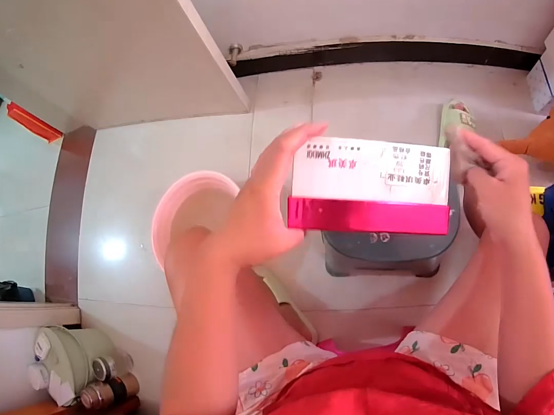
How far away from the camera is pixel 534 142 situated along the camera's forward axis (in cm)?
61.0

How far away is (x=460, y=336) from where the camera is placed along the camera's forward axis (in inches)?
15.22

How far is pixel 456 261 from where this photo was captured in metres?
0.745

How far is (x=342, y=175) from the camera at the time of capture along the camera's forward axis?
0.303 metres

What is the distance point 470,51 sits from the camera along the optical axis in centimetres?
83.7

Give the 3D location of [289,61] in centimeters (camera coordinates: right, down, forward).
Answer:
(1.9, -49.2, 99.6)

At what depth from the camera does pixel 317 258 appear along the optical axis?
85.2cm

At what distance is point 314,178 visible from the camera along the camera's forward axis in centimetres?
30.7

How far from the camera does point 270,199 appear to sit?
281 mm

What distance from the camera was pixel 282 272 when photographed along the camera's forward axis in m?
0.873

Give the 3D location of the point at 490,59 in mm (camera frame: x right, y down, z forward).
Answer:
(704, -553, 840)

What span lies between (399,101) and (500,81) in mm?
427

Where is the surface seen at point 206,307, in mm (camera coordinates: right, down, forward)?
(-71, 93, 291)

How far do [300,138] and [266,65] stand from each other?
85.5 centimetres
